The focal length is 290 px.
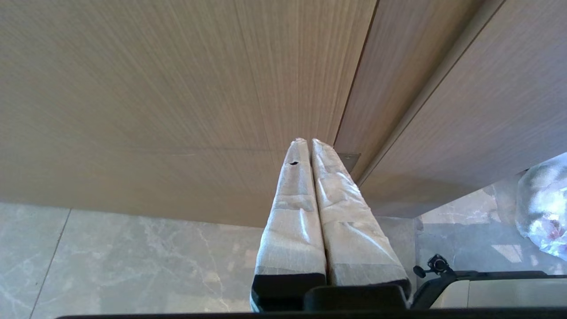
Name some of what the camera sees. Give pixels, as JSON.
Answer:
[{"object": "wood-grain panel", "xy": [177, 88]}]

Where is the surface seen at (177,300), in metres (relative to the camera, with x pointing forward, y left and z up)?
(0.651, 0.241, -0.310)

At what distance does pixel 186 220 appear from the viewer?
70.9 cm

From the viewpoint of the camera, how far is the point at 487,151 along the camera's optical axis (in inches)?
12.72

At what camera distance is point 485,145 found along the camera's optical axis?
1.016ft

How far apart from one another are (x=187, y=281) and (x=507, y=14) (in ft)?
2.327

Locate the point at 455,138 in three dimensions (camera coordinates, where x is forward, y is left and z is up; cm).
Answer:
(30.4, -18.1, 2.6)

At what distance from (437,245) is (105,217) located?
0.804 metres

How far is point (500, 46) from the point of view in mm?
184

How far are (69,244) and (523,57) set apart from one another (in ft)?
2.930

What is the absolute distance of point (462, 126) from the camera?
27.8 cm

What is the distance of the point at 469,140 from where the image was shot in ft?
0.993

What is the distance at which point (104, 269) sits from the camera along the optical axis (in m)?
0.680

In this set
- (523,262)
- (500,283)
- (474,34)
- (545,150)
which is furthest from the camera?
(523,262)

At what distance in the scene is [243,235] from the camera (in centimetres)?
69.7

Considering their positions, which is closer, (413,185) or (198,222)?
(413,185)

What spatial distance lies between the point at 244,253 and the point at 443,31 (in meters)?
0.611

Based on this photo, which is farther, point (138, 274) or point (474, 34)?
point (138, 274)
